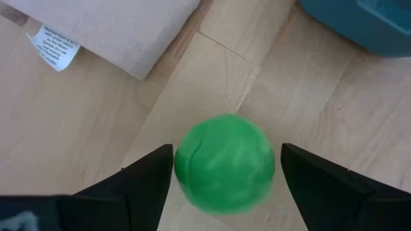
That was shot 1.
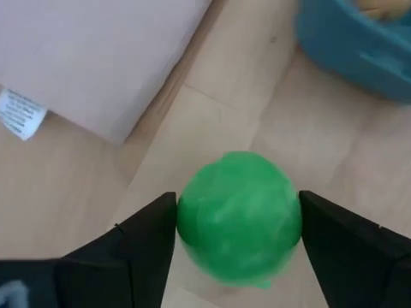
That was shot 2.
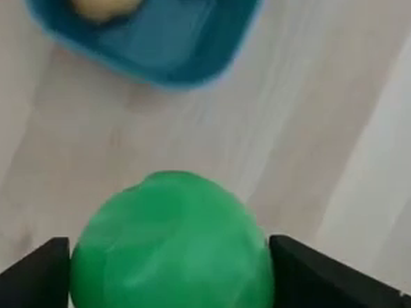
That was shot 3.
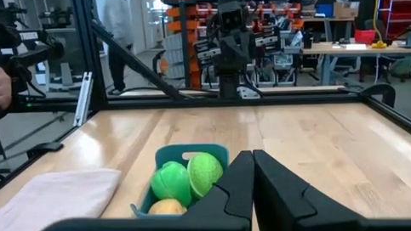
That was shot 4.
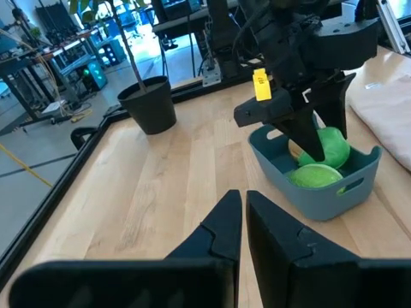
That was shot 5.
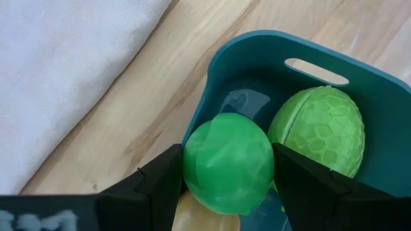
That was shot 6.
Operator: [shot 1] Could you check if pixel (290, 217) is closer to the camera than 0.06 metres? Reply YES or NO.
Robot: NO.
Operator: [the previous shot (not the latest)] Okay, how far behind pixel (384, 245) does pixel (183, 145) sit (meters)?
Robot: The gap is 0.295 metres.
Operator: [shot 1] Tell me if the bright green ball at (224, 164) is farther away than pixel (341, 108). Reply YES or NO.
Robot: NO.
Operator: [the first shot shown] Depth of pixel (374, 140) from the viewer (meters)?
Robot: Roughly 0.127 metres.
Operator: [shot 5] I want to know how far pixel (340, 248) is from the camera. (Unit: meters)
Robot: That's 0.062 metres.
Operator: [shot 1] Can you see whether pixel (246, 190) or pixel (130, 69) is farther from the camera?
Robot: Pixel (130, 69) is more distant.
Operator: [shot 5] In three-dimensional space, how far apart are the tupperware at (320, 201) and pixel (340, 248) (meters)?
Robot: That's roughly 0.234 metres.
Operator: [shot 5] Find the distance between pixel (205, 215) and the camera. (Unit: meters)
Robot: 0.372 metres or so.
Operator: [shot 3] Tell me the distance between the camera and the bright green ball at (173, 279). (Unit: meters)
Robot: I'd estimate 0.078 metres.
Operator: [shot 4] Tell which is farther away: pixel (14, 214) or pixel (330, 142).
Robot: Pixel (330, 142).
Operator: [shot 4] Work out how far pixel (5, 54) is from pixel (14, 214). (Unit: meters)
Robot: They're about 0.522 metres apart.
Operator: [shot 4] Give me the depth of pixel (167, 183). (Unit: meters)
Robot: 0.331 metres.
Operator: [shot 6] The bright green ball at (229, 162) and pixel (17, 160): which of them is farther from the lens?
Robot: Looks like pixel (17, 160).
